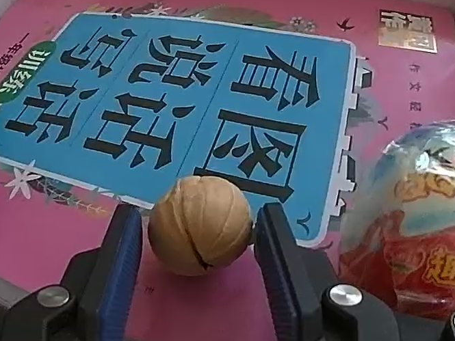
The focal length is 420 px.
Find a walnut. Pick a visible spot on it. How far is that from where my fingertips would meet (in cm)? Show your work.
Where the fingertips would meet: pixel (206, 224), depth ≈ 12.9 cm
Walnut: pixel (197, 236), depth ≈ 11.1 cm
Ahead = object depth − fingertip depth = 11.1 − 12.9 = -1.8 cm
Right of the fingertips ≈ -0.3 cm
Down from the fingertips ≈ -0.2 cm
Distance = √(ahead² + right² + down²) = √((-1.8)² + (-0.3)² + (-0.2)²) = 1.8 cm
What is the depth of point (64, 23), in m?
0.25
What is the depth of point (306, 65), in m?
0.20
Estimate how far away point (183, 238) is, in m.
0.11
